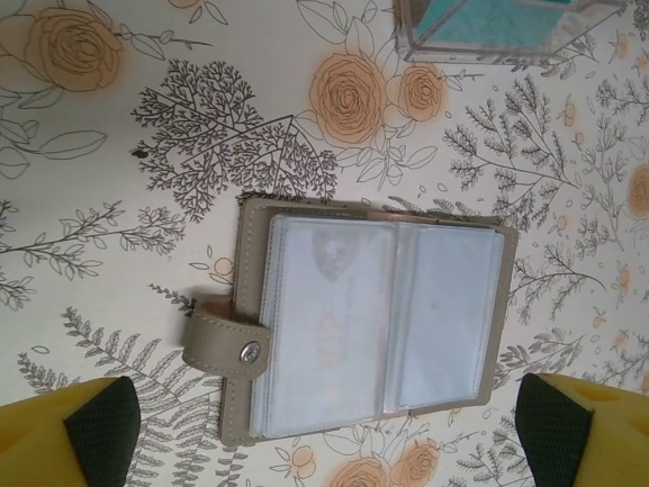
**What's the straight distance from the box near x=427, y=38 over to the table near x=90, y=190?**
15 cm

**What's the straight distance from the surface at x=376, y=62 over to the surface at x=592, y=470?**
17 cm

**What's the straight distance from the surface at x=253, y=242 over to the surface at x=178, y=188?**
4 cm

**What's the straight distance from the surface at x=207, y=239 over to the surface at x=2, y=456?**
11 cm

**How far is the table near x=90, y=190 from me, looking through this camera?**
15 cm

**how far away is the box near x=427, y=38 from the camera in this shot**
19 cm

